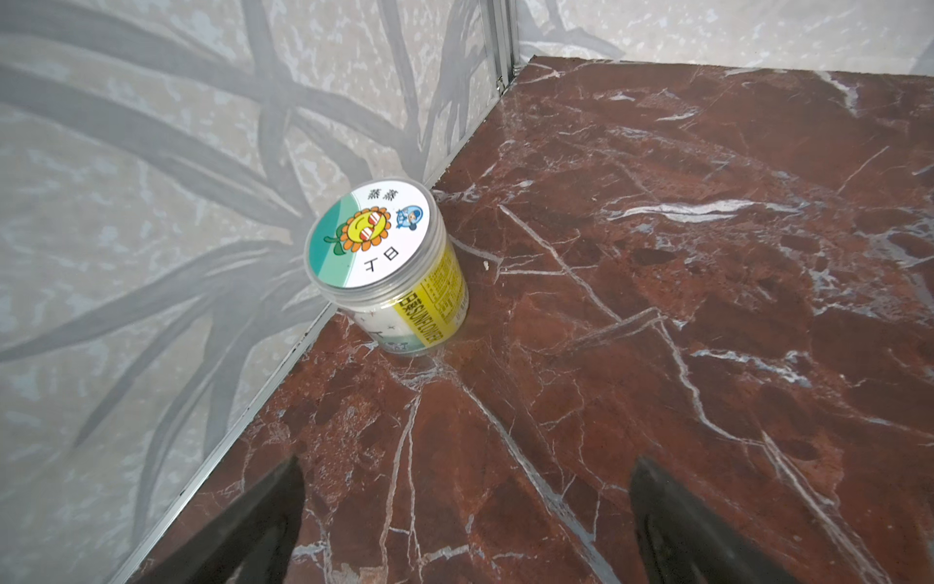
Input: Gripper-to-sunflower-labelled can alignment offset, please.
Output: Left: 4 cm and up: 2 cm
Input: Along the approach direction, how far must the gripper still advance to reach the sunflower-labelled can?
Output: Approx. 10 cm
